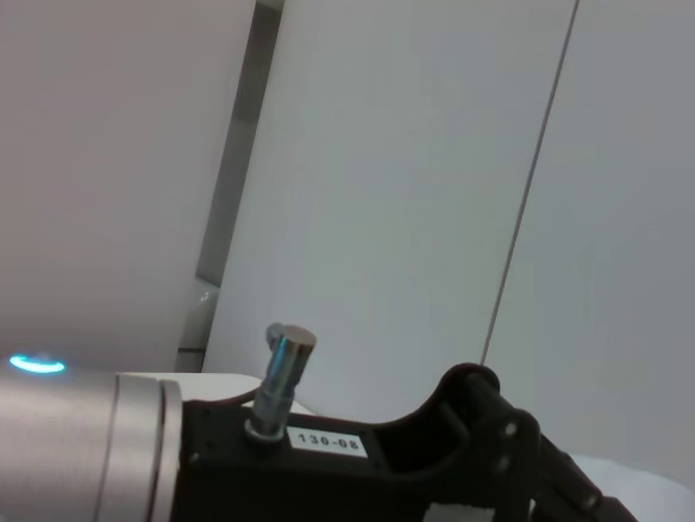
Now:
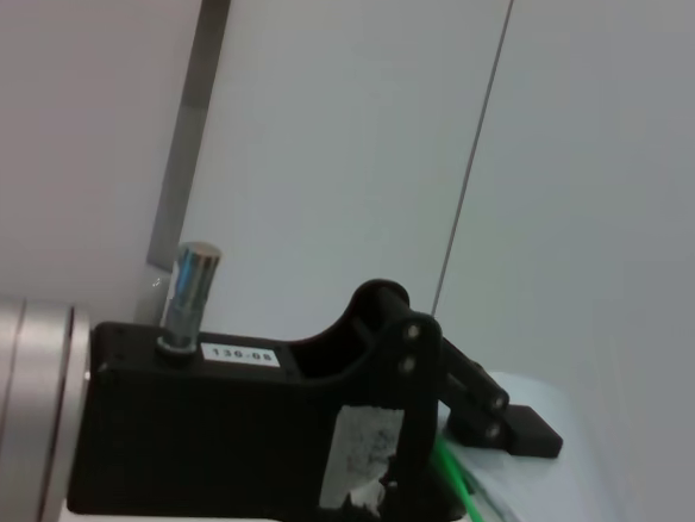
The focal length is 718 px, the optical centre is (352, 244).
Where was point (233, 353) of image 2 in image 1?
[320, 440]
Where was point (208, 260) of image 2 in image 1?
[303, 347]
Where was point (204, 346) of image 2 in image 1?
[290, 431]
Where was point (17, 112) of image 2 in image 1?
[74, 128]
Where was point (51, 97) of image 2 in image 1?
[107, 113]
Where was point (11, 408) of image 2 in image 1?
[107, 497]
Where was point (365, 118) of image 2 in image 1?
[417, 137]
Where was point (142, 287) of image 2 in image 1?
[190, 299]
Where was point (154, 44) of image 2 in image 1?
[207, 60]
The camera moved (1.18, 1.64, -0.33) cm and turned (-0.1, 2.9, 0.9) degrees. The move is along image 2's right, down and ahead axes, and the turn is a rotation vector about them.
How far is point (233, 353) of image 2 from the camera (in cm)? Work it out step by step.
Match in image 1: (320, 440)
Lens distortion: small
With the camera's turn undone = (320, 440) rotated by (0.1, -2.9, -0.9) degrees = (287, 440)
Parallax in y = 440 - 353 = 87 px
Pixels from centre = 440 - 244 = 196 px
Depth = (focal length * move down - pixels from centre * move ahead) / parallax = (718 * 1.64 - 196 * (-0.33)) / 87 = (1177.52 - (-64.68)) / 87 = 1242.2 / 87 = 14.3 cm
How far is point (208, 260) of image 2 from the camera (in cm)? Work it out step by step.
Match in image 1: (303, 347)
Lens distortion: small
With the camera's turn undone = (303, 347) rotated by (0.1, -2.9, -0.9) degrees = (268, 347)
Parallax in y = 347 - 260 = 87 px
Pixels from centre = 347 - 244 = 103 px
Depth = (focal length * move down - pixels from centre * move ahead) / parallax = (718 * 1.64 - 103 * (-0.33)) / 87 = (1177.52 - (-33.99)) / 87 = 1211.51 / 87 = 13.9 cm
